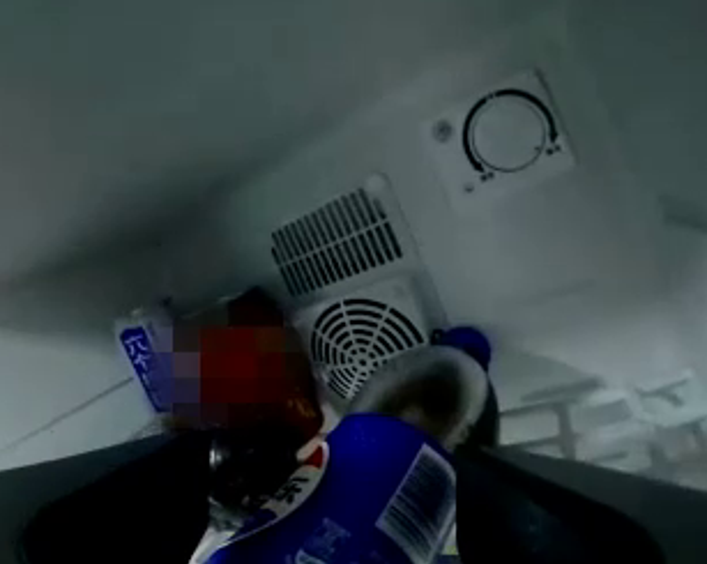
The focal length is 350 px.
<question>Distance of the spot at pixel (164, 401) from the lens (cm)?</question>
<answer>Looks like 20.9 cm.</answer>
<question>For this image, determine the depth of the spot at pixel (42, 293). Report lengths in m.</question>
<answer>The camera is 0.195 m from the spot at pixel (42, 293).</answer>
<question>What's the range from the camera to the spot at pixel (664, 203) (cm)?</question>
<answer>Maybe 13.8 cm.</answer>
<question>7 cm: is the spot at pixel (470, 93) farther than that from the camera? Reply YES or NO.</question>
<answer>YES</answer>
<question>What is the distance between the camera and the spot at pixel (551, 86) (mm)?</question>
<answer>About 142 mm.</answer>
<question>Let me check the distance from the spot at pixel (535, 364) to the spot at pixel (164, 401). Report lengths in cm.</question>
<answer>Roughly 23.5 cm in a straight line.</answer>
